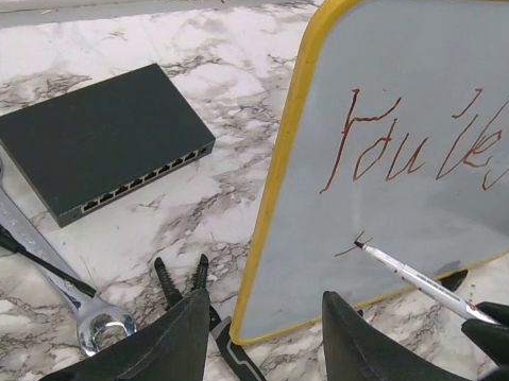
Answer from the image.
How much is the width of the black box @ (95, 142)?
10.4 cm
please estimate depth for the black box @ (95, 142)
35.8 cm
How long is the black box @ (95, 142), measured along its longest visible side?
15.8 cm
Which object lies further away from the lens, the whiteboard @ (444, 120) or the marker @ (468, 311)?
The marker
